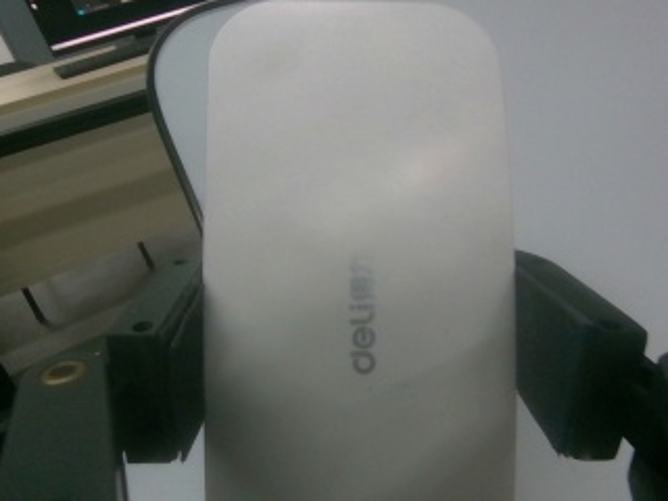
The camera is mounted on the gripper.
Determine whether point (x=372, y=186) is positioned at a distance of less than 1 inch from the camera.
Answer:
No.
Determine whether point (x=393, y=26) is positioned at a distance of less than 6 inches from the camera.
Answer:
Yes.
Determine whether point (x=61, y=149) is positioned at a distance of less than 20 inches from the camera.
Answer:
No.
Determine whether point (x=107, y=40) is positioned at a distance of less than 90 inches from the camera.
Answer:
Yes.
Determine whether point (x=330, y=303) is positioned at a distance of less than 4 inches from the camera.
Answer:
Yes.
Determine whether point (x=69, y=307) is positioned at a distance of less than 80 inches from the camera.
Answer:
Yes.
